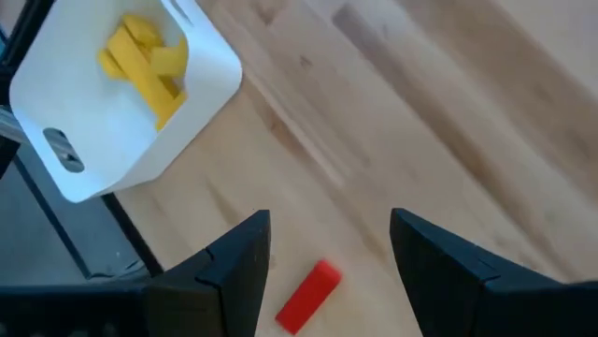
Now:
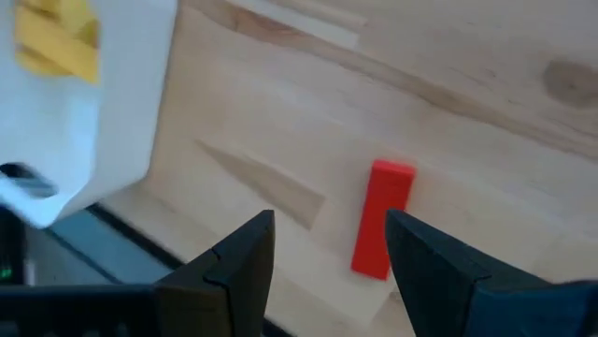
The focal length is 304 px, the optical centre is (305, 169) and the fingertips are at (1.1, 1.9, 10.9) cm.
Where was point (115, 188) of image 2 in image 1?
[131, 186]
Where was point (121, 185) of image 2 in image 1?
[136, 183]
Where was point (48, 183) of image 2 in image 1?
[71, 154]
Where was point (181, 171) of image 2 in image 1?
[184, 192]
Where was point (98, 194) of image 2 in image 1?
[119, 188]
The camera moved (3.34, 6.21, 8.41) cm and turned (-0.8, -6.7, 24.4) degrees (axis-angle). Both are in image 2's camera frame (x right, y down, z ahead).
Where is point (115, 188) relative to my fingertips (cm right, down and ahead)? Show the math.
Same point in image 1: (131, 186)
Lens distortion: small
Corrected for the turn = (131, 186) rotated by (0.8, 6.7, -24.4) degrees = (195, 240)
Parallax in x = 195 − 115 = 80 px
Pixels from centre = 195 − 305 = -110 px
Depth = (focal length × move right − pixels from centre × move ahead) ÷ parallax = (304 × 3.34 − (-110) × 8.41) ÷ 80 = (1015.36 − (-925.1)) ÷ 80 = 1940.46 ÷ 80 = 24.3 cm
Right of the camera ≈ -15.4 cm
Down from the camera ≈ 1.6 cm
Offset = (right, down, depth) − fingertips = (-15.4, 1.6, 24.3) − (1.1, 1.9, 10.9) = (-16.5, -0.3, 13.4) cm
Would closing now pinch that exact spot? no
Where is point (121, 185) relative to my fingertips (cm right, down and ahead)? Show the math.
Same point in image 1: (136, 183)
Lens distortion: small
Corrected for the turn = (136, 183) rotated by (0.8, 6.7, -24.4) degrees = (198, 236)
Parallax in x = 198 − 121 = 77 px
Pixels from centre = 198 − 305 = -107 px
Depth = (focal length × move right − pixels from centre × move ahead) ÷ parallax = (304 × 3.34 − (-107) × 8.41) ÷ 77 = (1015.36 − (-899.87)) ÷ 77 = 1915.23 ÷ 77 = 24.9 cm
Right of the camera ≈ -15.2 cm
Down from the camera ≈ 1.4 cm
Offset = (right, down, depth) − fingertips = (-15.2, 1.4, 24.9) − (1.1, 1.9, 10.9) = (-16.3, -0.5, 14.0) cm
Would closing now pinch that exact spot? no
